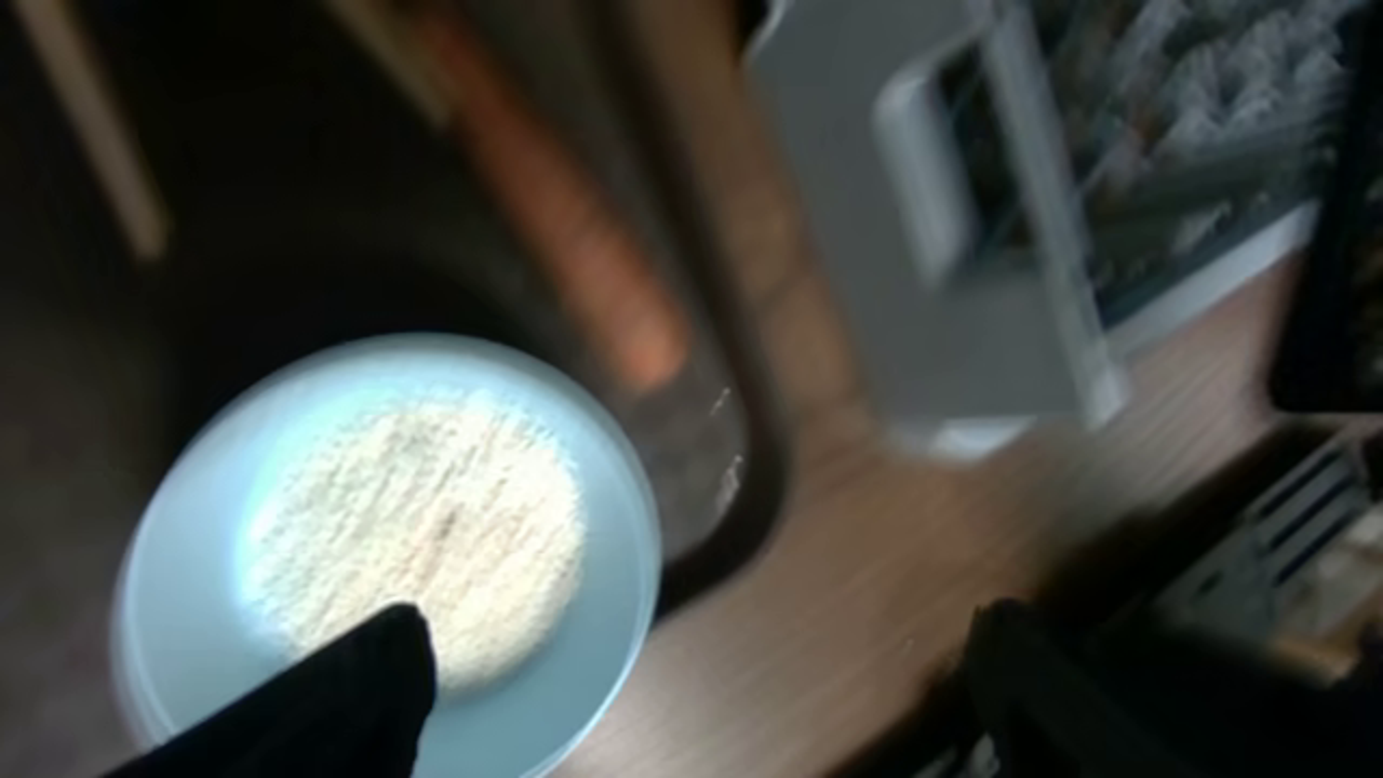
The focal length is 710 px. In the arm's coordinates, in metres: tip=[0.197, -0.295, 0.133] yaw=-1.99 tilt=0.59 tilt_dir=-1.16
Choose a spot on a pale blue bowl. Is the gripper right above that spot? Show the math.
Pale blue bowl: pixel (195, 655)
Where the gripper would land: (519, 489)
Offset right in the picture: about -0.078 m
Offset up in the picture: about -0.032 m
Picture right, in the arm's axes = (cos(yaw), sin(yaw)) = (cos(-1.99), sin(-1.99)) = (-0.407, -0.913)
Picture up, in the arm's axes = (-sin(yaw), cos(yaw)) = (0.913, -0.407)
Move = offset right * picture right + offset up * picture up = -0.078 * (-0.407, -0.913) + (-0.032) * (0.913, -0.407) = (0.003, 0.084) m
Goal = tip + move = (0.197, -0.295) + (0.003, 0.084) = (0.200, -0.211) m
Length of the move = sqrt(0.003^2 + 0.084^2) = 0.084 m
Lined up (within 0.02 m)? 0.084 >= 0.02, so no
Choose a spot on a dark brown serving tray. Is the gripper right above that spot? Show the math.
Dark brown serving tray: pixel (342, 245)
Where the gripper would land: (519, 489)
Offset right in the picture: about -0.048 m
Offset up in the picture: about 0.071 m
Picture right, in the arm's axes = (cos(yaw), sin(yaw)) = (cos(-1.99), sin(-1.99)) = (-0.407, -0.913)
Picture up, in the arm's axes = (-sin(yaw), cos(yaw)) = (0.913, -0.407)
Move = offset right * picture right + offset up * picture up = -0.048 * (-0.407, -0.913) + 0.071 * (0.913, -0.407) = (0.084, 0.015) m
Goal = tip + move = (0.197, -0.295) + (0.084, 0.015) = (0.281, -0.280) m
Length of the move = sqrt(0.084^2 + 0.015^2) = 0.085 m
Lined up (within 0.02 m)? 0.085 >= 0.02, so no
